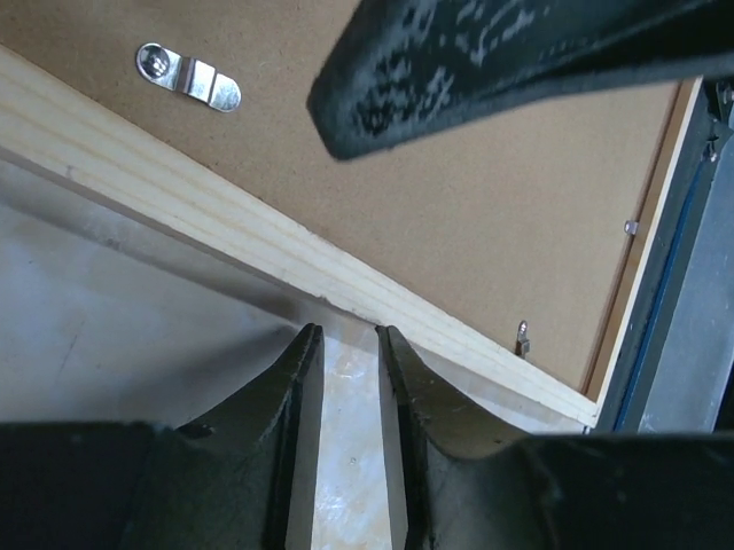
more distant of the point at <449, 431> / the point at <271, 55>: The point at <271, 55>.
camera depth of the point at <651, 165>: 336 mm.
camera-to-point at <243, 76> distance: 116 mm.
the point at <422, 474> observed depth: 73 mm.
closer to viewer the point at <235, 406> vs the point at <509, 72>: The point at <509, 72>.
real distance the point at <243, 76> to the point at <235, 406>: 76 mm.
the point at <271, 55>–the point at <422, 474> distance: 101 mm.
